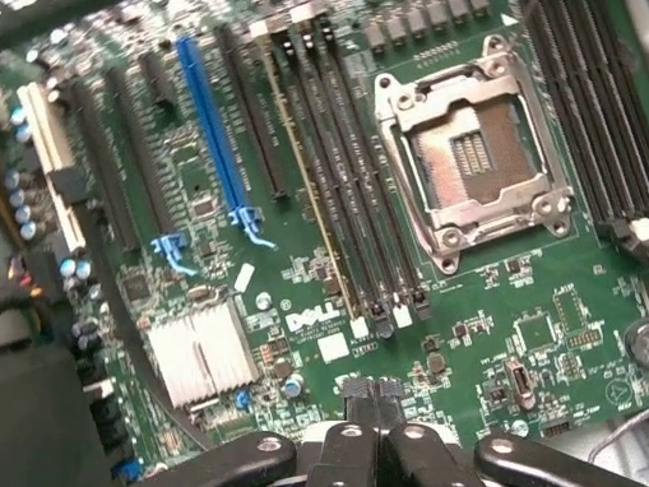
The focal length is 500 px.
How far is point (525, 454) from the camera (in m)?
0.098
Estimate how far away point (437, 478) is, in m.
0.088
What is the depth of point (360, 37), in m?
0.247
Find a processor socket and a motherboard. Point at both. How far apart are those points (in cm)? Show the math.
Processor socket: at (474, 161), depth: about 24.2 cm
Motherboard: at (358, 167), depth: about 24.5 cm
Difference across the image: about 5.6 cm
Depth difference = 24.5 - 24.2 = 0.3 cm
Distance = sqrt(difference across the image^2 + depth difference^2) = sqrt(5.6^2 + 0.3^2) = 5.6 cm
